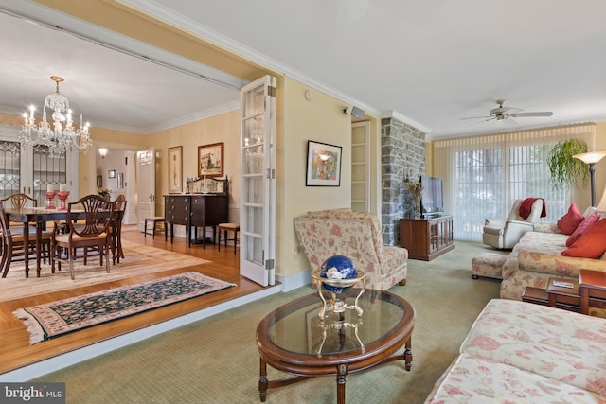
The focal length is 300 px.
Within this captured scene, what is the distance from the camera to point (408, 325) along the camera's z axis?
5.28 feet

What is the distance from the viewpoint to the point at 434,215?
5.74m

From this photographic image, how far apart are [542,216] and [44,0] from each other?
771cm

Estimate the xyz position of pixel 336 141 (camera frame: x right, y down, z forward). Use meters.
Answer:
(0.48, -0.86, 4.27)

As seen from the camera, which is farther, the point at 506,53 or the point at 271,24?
the point at 506,53

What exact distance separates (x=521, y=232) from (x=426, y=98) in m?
3.28

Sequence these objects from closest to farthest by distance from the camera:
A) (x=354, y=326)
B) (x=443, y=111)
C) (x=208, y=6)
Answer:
(x=354, y=326)
(x=208, y=6)
(x=443, y=111)

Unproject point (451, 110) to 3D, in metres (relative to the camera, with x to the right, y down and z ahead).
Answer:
(2.56, -1.59, 5.18)

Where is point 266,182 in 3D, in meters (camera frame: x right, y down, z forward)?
(-0.40, -0.22, 3.30)

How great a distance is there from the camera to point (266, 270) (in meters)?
3.33

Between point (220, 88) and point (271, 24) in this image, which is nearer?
point (271, 24)

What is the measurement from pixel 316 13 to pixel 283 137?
135cm

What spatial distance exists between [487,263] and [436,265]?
37.5 inches

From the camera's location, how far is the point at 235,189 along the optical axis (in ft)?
18.5

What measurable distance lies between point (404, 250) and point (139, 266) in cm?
357

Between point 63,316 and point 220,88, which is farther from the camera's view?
point 220,88

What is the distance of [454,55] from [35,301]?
478 cm

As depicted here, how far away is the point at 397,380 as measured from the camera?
5.90 feet

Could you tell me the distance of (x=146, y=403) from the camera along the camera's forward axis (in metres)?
1.60

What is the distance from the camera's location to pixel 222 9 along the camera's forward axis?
2336 millimetres

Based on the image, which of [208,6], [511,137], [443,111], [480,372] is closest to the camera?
[480,372]

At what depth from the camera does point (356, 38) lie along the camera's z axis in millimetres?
2760

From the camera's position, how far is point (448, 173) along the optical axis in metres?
7.34
